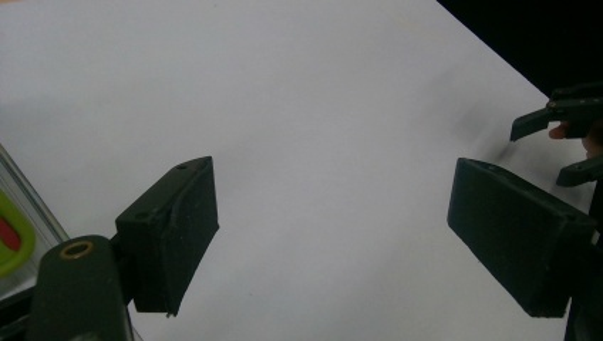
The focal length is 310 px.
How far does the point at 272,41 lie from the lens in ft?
1.043

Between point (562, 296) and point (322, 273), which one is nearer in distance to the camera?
point (562, 296)

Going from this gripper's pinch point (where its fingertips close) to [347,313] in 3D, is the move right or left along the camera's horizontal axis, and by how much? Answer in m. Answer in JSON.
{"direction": "right", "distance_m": 0.022}

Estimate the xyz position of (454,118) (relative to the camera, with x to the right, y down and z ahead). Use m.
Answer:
(0.182, -0.062, 0.367)

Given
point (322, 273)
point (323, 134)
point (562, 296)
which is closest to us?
point (562, 296)

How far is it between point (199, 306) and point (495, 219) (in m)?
0.166

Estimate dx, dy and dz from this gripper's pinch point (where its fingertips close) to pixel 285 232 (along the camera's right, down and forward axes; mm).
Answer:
(-22, 43, 113)

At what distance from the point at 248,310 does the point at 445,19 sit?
20.09 inches

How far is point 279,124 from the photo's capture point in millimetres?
270

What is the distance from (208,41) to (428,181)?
0.249 metres

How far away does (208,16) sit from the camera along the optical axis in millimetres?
302

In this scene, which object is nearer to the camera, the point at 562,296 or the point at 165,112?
the point at 562,296

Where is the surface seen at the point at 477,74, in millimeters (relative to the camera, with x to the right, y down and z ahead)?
(249, -137, 435)

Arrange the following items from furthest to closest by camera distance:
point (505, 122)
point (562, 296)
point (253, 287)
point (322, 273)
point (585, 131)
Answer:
point (505, 122) > point (585, 131) > point (322, 273) > point (253, 287) > point (562, 296)

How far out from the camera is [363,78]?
13.51 inches

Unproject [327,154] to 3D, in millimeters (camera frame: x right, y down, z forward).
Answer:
(23, -15, 274)

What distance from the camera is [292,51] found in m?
0.322

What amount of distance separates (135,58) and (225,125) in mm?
91

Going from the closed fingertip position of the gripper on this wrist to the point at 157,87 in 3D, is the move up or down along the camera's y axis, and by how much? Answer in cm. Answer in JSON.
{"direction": "up", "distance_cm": 6.8}

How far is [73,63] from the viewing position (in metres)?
0.229

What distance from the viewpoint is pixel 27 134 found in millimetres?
195

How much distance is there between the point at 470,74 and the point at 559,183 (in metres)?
0.215

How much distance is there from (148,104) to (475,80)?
0.413m

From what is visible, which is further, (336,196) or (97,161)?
(336,196)

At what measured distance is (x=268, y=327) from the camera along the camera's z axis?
19.1 cm

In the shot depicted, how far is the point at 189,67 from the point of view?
0.265 m

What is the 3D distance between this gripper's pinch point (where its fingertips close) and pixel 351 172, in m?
0.166
